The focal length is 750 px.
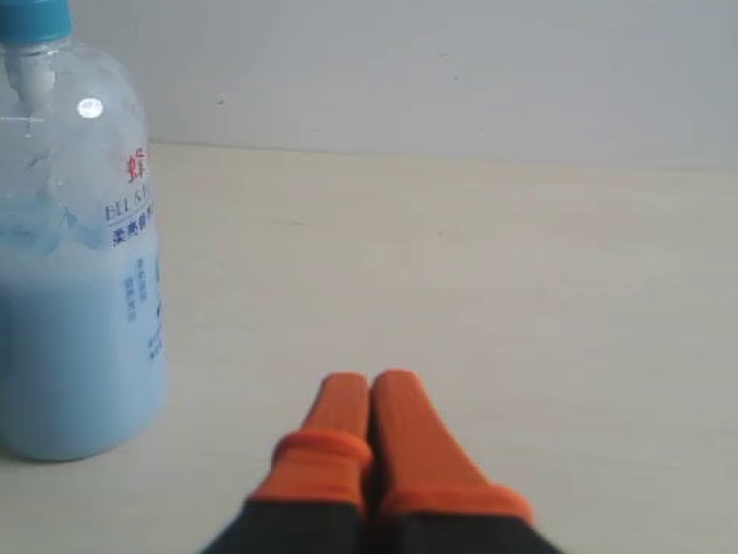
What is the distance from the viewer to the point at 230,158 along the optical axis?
0.674 m

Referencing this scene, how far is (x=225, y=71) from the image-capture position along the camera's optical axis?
654mm

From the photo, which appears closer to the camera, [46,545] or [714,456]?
[46,545]

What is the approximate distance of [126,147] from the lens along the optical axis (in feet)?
1.012

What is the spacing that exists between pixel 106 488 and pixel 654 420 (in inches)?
11.23

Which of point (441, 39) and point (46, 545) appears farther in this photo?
point (441, 39)

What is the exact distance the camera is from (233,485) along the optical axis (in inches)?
14.39

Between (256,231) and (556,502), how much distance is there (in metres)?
0.298

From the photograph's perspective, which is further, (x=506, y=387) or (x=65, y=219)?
(x=506, y=387)

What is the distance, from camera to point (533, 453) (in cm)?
39.6

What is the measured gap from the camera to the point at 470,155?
69.8cm

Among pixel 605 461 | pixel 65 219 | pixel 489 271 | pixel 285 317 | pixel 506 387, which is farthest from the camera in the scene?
pixel 489 271

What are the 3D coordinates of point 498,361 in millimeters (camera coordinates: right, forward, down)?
(77, 457, 50)

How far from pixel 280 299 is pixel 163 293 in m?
0.077

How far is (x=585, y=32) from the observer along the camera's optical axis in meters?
0.628

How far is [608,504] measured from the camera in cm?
37.2

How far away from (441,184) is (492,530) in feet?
1.939

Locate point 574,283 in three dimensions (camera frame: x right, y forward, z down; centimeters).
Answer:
(14.5, 53.5, 0.4)

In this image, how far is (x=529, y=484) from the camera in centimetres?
37.9

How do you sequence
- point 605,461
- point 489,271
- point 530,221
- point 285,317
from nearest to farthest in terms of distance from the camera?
point 605,461 < point 285,317 < point 489,271 < point 530,221

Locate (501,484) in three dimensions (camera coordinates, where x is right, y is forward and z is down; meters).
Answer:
(0.064, 0.378, 0.100)

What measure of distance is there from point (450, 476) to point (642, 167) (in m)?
0.673

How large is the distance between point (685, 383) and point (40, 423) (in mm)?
348
